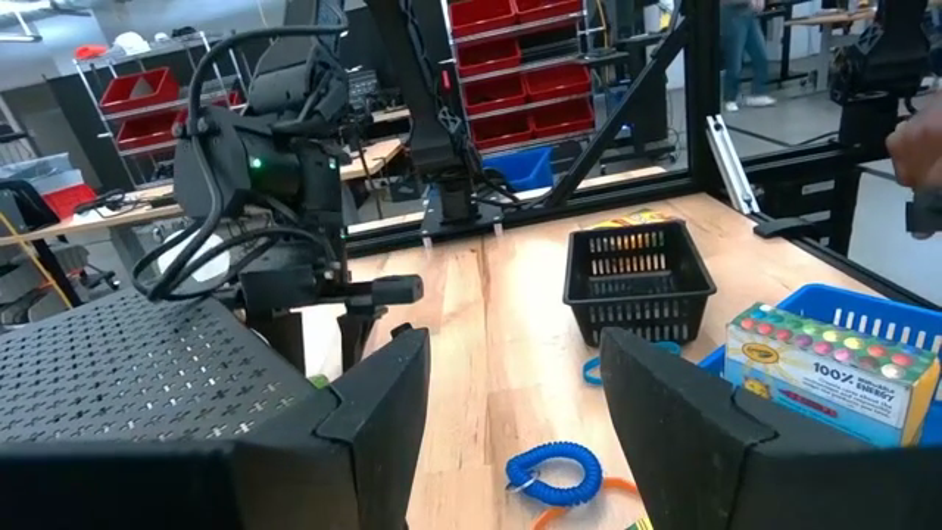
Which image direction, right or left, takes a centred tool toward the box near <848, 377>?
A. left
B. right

B.

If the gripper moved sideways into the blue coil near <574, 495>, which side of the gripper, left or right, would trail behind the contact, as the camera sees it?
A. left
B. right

A.

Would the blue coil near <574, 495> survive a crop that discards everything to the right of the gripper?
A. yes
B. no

B.

